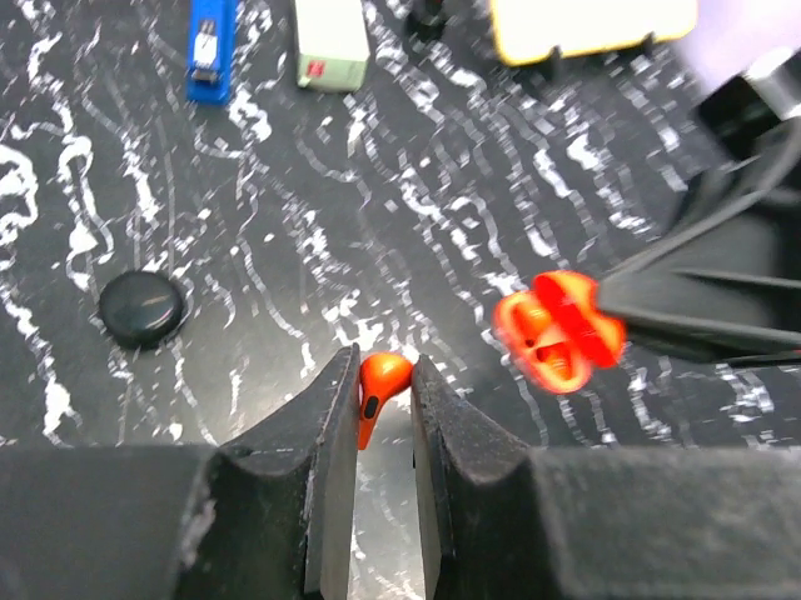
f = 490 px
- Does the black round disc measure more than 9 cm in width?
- no
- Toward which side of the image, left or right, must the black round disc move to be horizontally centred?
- right
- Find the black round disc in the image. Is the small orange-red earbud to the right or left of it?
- right
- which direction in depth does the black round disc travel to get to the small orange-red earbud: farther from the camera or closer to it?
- closer
